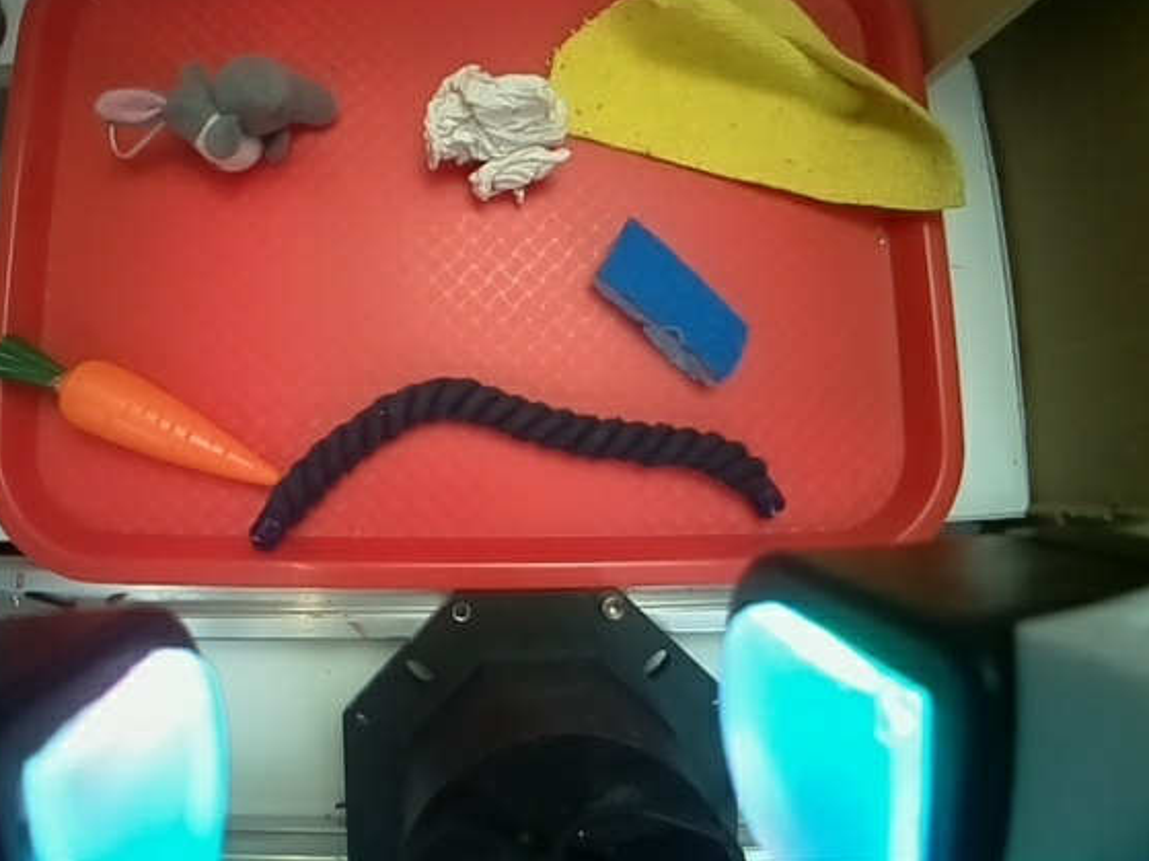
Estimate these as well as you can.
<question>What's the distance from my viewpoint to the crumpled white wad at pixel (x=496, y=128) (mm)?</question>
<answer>Around 253 mm.</answer>
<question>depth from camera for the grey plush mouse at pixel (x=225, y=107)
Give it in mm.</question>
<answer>255 mm or so.</answer>
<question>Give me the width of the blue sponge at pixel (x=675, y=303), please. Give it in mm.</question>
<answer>32 mm wide.</answer>
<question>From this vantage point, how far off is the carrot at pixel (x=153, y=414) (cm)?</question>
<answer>Approximately 26.2 cm.</answer>
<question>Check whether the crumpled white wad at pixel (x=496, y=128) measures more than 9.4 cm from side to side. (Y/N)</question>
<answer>N.</answer>
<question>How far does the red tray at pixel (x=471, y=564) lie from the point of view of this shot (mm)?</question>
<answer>Its depth is about 260 mm.</answer>
